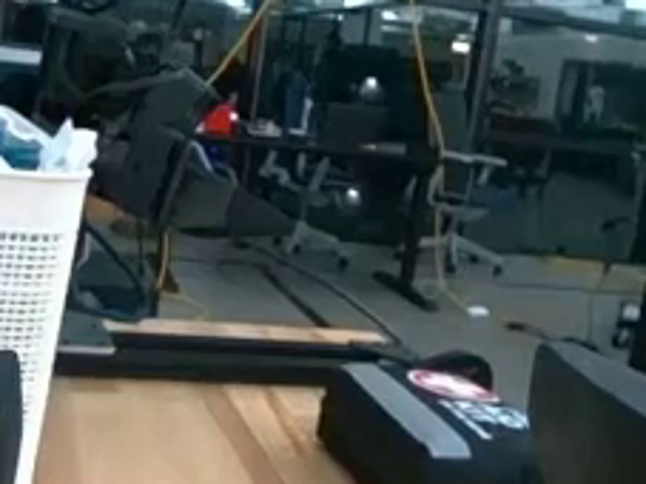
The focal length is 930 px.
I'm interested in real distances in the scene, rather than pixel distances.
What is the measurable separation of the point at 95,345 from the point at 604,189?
5.302 m

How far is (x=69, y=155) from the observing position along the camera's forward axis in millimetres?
402

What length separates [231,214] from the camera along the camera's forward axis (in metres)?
0.618

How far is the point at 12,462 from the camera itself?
0.329 ft

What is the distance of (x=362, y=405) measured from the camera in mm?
648

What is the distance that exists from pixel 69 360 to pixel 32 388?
38.9 centimetres

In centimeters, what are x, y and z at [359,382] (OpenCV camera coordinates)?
(2.4, 9.9, 66.1)

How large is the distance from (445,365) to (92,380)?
30.2 cm

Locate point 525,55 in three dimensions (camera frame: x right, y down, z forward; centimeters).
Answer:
(114.8, -108.1, 555.5)

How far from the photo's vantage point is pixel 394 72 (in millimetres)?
5321

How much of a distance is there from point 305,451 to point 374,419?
85mm

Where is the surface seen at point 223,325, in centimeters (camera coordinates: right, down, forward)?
(-10.3, 8.5, 93.3)

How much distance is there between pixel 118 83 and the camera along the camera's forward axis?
633 millimetres

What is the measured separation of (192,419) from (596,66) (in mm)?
5319

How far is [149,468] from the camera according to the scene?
615 mm

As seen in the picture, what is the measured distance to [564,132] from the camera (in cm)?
565.1

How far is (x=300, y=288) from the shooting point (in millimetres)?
4575
